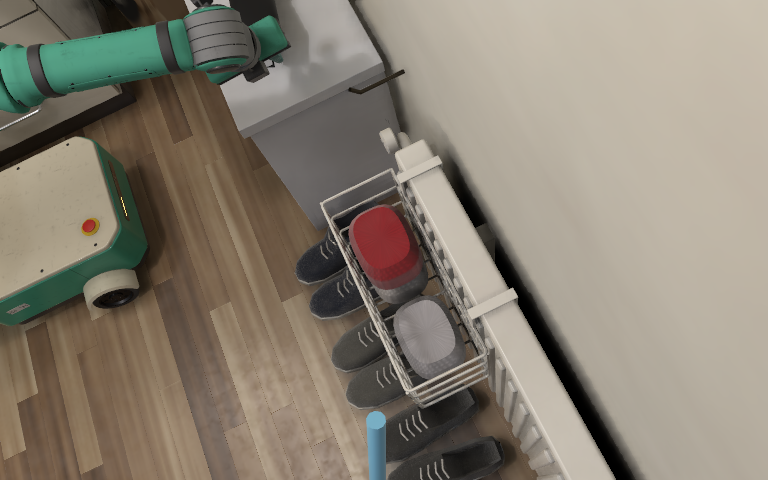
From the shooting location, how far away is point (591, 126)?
0.441 meters

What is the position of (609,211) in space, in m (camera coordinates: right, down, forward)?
(0.171, -0.022, 0.483)

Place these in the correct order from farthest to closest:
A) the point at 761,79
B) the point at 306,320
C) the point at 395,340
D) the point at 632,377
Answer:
the point at 306,320, the point at 395,340, the point at 632,377, the point at 761,79

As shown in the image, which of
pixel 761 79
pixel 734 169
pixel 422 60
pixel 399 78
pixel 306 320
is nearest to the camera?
pixel 761 79

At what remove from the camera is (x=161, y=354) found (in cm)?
165.1

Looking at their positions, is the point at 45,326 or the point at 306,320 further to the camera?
the point at 45,326

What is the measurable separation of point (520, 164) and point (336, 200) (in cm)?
97.2

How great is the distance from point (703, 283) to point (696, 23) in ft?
0.571

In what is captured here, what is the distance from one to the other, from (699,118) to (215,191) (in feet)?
5.307

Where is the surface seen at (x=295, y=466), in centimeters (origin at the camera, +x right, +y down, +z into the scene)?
(-20.8, 53.2, 149.6)

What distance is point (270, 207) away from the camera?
175.2 cm

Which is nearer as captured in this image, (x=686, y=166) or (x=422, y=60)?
(x=686, y=166)

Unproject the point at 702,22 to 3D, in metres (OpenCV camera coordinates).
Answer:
(0.138, -0.094, 0.275)

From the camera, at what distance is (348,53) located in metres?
1.213

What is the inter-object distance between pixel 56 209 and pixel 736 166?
5.358 feet

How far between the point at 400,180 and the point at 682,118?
0.670m

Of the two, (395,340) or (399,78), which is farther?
(395,340)

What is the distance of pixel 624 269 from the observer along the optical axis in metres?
0.511

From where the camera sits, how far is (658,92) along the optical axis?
33.6 cm

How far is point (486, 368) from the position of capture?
3.413 feet

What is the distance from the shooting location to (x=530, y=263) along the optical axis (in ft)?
2.768

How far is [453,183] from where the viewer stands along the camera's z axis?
115.9 centimetres

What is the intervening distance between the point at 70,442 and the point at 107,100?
38.43 inches
